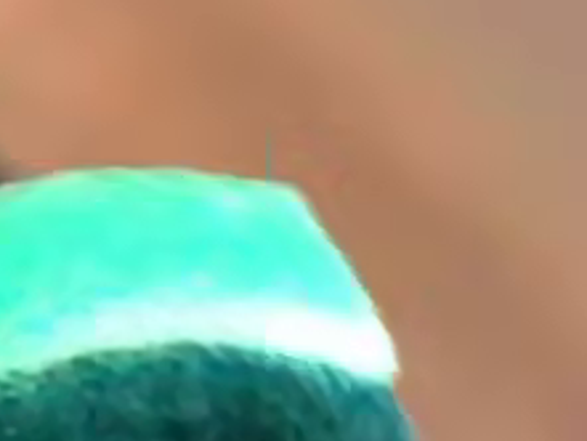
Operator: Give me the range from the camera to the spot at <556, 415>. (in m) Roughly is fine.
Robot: 0.57 m
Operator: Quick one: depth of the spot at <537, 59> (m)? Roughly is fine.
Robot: 0.50 m
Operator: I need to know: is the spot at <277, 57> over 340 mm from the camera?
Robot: Yes
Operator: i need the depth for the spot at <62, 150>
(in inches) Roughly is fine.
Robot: 15 in
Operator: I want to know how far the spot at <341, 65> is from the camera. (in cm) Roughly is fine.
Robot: 53 cm
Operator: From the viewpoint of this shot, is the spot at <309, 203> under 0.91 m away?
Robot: Yes
